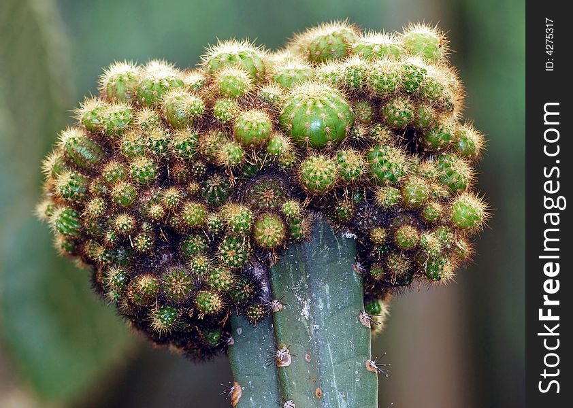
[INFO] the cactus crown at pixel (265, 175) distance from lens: 27.4 cm.
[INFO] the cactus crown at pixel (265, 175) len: 14.0 cm.
